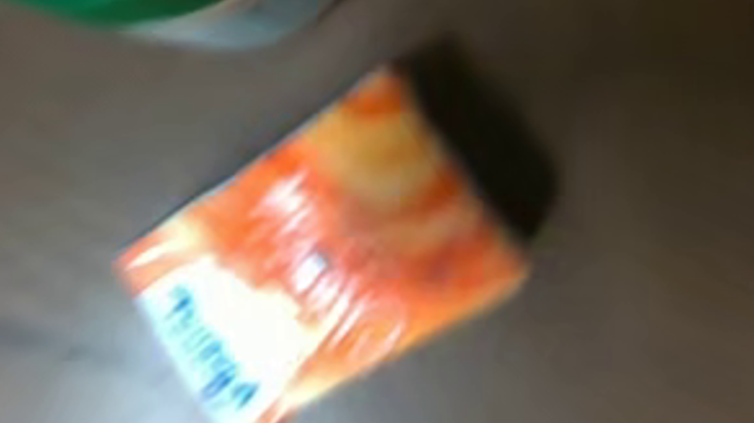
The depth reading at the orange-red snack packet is 16.9 cm.
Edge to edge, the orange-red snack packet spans 4.7 cm.
